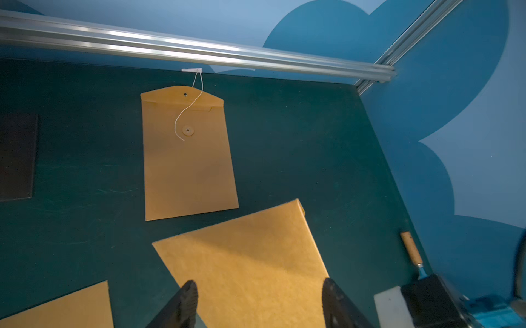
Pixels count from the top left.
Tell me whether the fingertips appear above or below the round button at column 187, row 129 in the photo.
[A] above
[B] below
B
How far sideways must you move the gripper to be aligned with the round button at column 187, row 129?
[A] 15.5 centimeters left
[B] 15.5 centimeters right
A
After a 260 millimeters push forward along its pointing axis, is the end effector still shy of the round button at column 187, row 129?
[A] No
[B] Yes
B
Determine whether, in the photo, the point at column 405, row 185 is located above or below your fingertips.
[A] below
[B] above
B
